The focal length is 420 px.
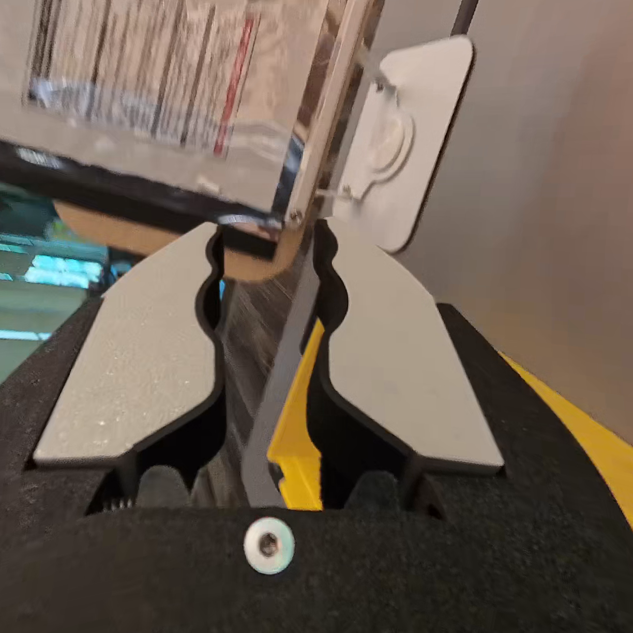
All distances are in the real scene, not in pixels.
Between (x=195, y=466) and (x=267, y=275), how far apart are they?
325 mm

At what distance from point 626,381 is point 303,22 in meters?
0.341

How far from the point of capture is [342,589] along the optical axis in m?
0.052

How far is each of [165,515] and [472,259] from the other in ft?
1.182

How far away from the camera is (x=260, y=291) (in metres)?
2.653

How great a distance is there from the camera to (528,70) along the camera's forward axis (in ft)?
1.096

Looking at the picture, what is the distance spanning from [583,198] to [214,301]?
297mm

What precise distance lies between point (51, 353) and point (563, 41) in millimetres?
399

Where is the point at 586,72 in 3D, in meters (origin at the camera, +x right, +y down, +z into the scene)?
(0.191, -0.178, 0.296)

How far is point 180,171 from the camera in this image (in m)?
0.347

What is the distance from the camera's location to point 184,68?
0.316 meters

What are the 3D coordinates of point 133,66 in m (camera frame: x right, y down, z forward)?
(-0.157, -0.213, 0.309)

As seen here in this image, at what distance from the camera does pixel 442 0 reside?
0.418 meters

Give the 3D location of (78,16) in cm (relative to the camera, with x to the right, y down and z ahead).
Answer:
(-19.7, -24.6, 28.8)

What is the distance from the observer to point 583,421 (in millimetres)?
282

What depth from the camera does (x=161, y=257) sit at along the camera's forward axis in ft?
0.333

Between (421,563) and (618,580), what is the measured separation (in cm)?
2.5

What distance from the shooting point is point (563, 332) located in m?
0.308
